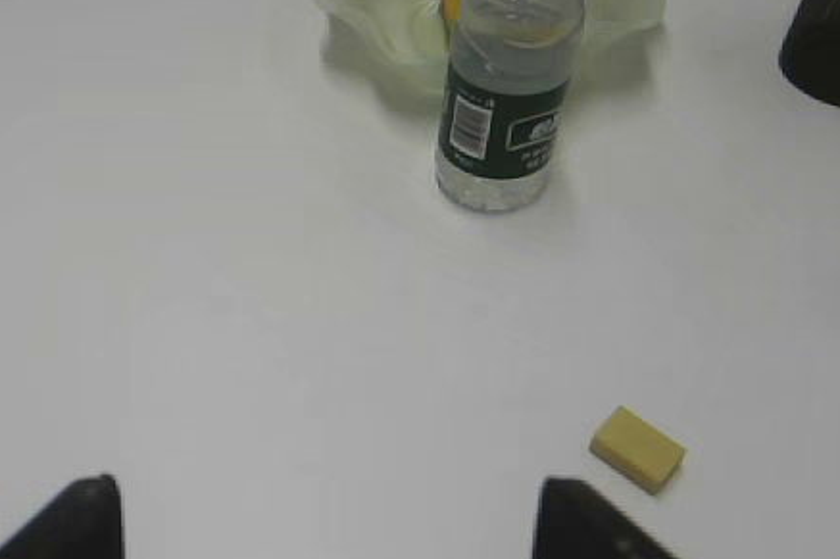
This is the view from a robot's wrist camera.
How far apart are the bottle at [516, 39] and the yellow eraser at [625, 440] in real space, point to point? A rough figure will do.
It's about 18 centimetres.

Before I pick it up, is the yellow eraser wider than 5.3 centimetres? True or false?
false

